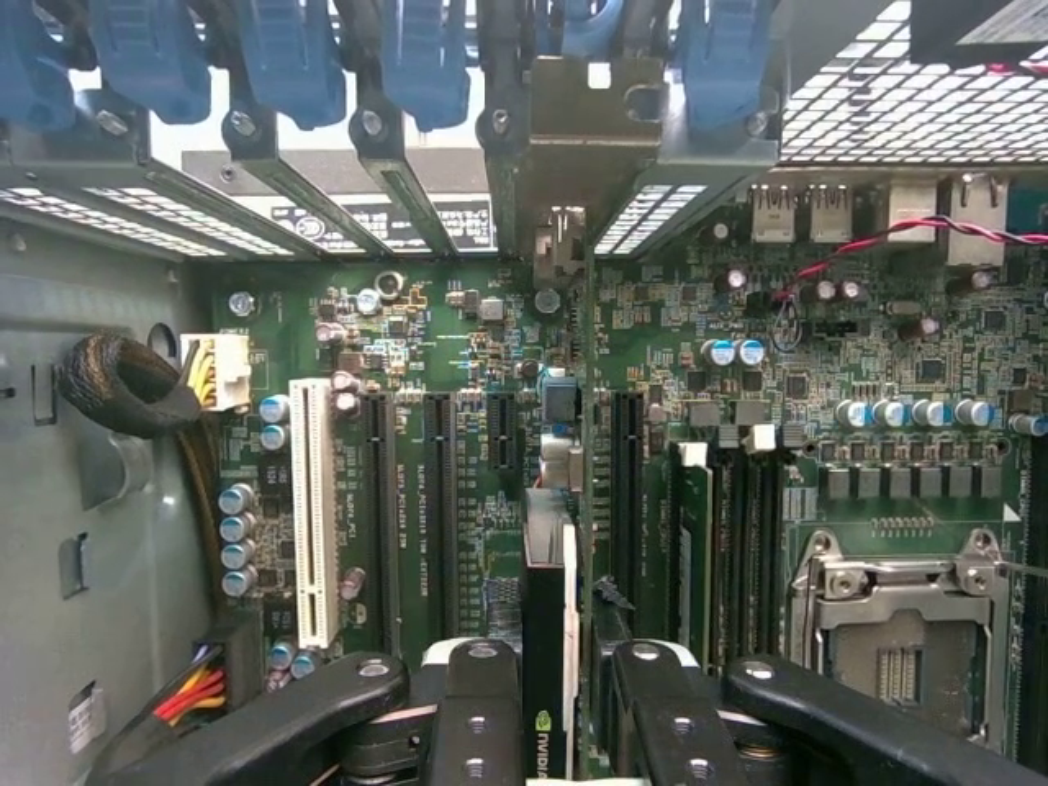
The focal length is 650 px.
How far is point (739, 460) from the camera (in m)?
0.214
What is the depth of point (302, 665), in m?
0.213
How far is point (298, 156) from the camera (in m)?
0.107
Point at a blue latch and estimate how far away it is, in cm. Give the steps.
Position in the image: (279, 58)
Opposite edges: (248, 71), (335, 50)
Apparent span = √((335 - 248)² + (71 - 50)²) = 89 px
True span ≈ 1.2 cm
Depth = focal length · true span / apparent span = 650 · 1.2 / 89 = 8.8 cm
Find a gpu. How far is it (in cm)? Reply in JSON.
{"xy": [542, 637], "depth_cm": 12.3}
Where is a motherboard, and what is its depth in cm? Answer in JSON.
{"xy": [442, 328], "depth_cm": 21.3}
